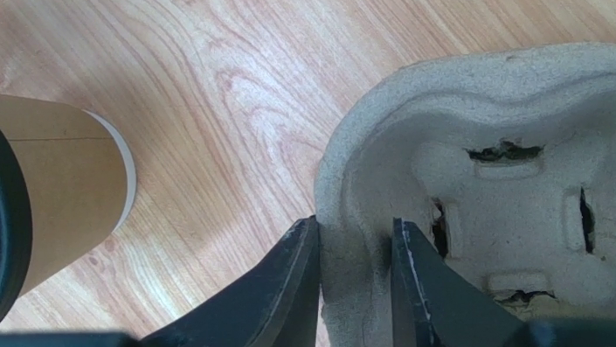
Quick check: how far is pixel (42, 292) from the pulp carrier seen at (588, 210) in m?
approx. 0.241 metres
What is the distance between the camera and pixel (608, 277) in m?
approx. 0.163 metres
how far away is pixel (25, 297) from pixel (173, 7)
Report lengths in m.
approx. 0.154 metres
